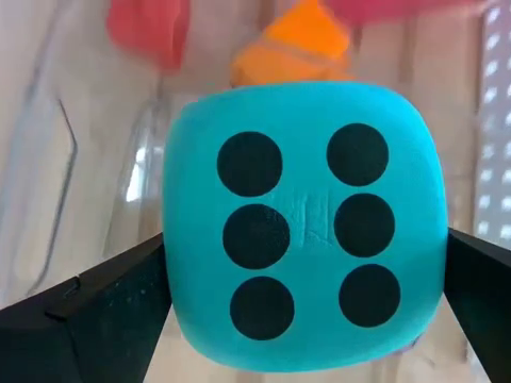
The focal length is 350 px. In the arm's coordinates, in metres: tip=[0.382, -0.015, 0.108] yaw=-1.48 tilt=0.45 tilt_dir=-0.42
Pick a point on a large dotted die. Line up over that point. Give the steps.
Large dotted die: pixel (302, 223)
Spot straight below the gripper: (314, 249)
Offset right in the image ≈ -0.009 m
Offset up in the image ≈ 0.009 m
Image right, in the arm's axes = (cos(yaw), sin(yaw)) = (cos(-1.48), sin(-1.48)) = (0.091, -0.996)
Image up, in the arm's axes = (-sin(yaw), cos(yaw)) = (0.996, 0.091)
Move = offset right * image right + offset up * image up = -0.009 * (0.091, -0.996) + 0.009 * (0.996, 0.091) = (0.008, 0.010) m
New position = tip + move = (0.382, -0.015) + (0.008, 0.010) = (0.390, -0.005) m
Distance to move = sqrt(0.008^2 + 0.010^2) = 0.013 m
Lined up already (within 0.02 m)? 0.013 < 0.02, so yes
